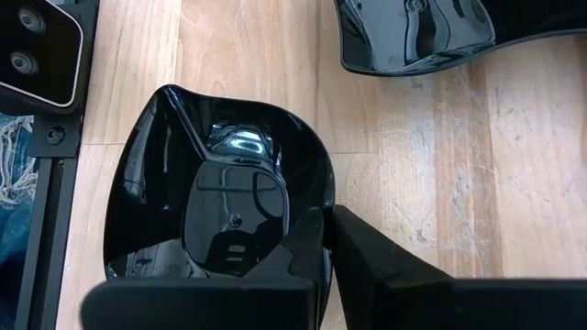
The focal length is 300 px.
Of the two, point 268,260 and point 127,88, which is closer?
point 268,260

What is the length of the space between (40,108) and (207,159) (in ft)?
0.230

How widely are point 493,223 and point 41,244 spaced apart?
19.5 cm

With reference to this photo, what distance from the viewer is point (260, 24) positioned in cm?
14.1

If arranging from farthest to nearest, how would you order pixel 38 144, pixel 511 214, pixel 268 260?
pixel 38 144, pixel 511 214, pixel 268 260

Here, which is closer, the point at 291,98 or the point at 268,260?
the point at 268,260

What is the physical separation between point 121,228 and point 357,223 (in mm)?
96

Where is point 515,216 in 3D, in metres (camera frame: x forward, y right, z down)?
(0.118, 0.089, 0.020)

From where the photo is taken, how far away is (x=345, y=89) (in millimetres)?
132

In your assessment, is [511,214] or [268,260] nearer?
[268,260]

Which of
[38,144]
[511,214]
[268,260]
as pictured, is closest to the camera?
[268,260]

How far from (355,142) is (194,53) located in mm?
86

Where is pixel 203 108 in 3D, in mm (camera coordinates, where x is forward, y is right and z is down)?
(128, -38, -25)

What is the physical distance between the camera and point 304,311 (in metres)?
0.035

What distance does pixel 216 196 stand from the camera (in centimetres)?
12.8

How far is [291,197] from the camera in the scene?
125mm

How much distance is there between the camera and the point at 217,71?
0.139m

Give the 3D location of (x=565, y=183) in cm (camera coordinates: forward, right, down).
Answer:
(11.8, 10.9, 0.7)

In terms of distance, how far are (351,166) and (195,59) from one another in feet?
0.290

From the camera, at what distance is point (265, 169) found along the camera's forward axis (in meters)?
0.128

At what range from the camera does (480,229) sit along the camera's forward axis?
4.66 inches

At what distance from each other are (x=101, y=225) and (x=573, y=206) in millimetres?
197

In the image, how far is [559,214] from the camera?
0.382 feet
